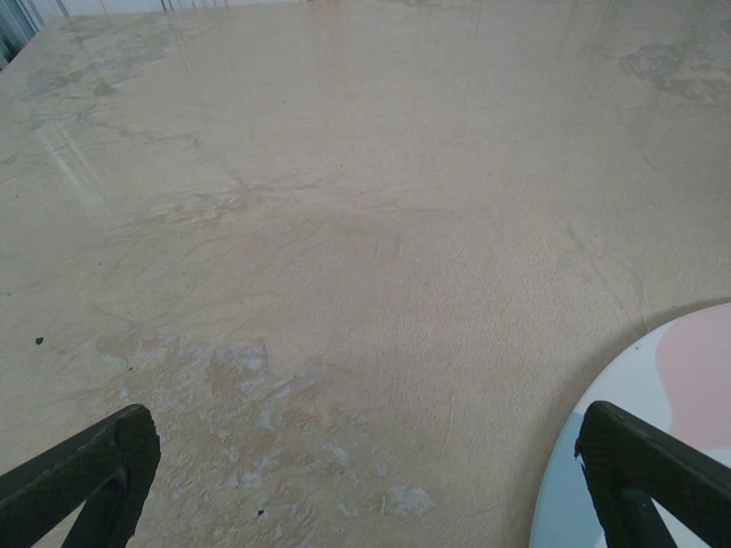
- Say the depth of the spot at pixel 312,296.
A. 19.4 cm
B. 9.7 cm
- A
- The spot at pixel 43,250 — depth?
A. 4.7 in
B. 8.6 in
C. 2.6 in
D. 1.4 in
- B
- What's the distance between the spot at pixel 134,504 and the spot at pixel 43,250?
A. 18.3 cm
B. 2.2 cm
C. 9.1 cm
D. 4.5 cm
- A
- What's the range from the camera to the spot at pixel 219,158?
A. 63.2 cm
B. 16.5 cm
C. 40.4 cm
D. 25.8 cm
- D
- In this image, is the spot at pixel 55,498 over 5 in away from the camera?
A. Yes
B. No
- B
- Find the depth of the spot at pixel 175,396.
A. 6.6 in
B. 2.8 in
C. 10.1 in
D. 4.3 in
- A
